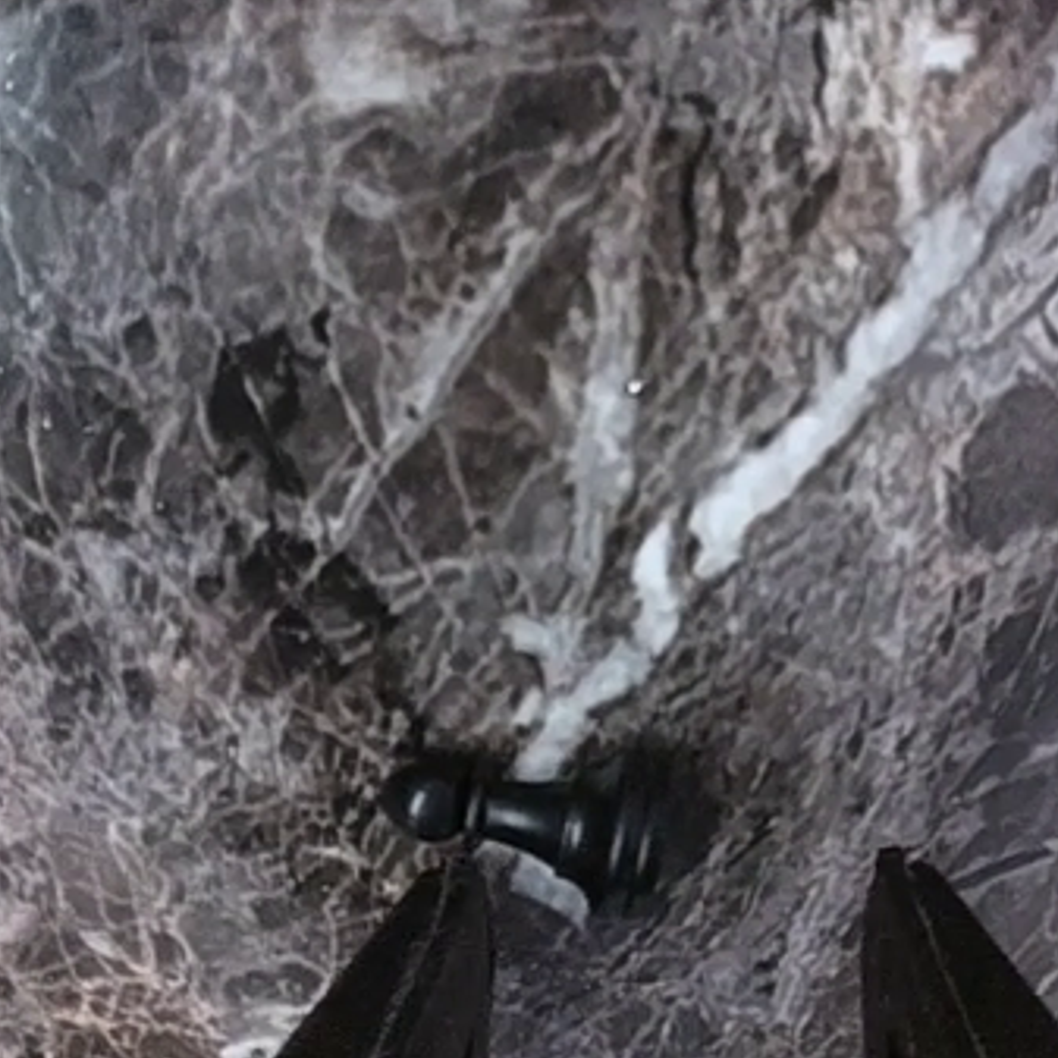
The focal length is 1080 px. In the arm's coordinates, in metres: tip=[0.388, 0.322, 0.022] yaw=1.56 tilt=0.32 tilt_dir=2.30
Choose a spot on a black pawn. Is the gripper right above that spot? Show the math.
Black pawn: at (616, 830)
Spot straight below the gripper: (664, 878)
Offset right in the image ≈ -0.005 m
Offset up in the image ≈ 0.010 m
Image right, in the arm's axes = (cos(yaw), sin(yaw)) = (cos(1.56), sin(1.56)) = (0.011, 1.000)
Image up, in the arm's axes = (-sin(yaw), cos(yaw)) = (-1.000, 0.011)
Move = offset right * image right + offset up * image up = -0.005 * (0.011, 1.000) + 0.010 * (-1.000, 0.011) = (-0.010, -0.005) m
Goal = tip + move = (0.388, 0.322) + (-0.010, -0.005) = (0.378, 0.317) m
Length of the move = sqrt((-0.010)^2 + (-0.005)^2) = 0.011 m
Lined up (within 0.02 m)? 0.011 < 0.02, so yes
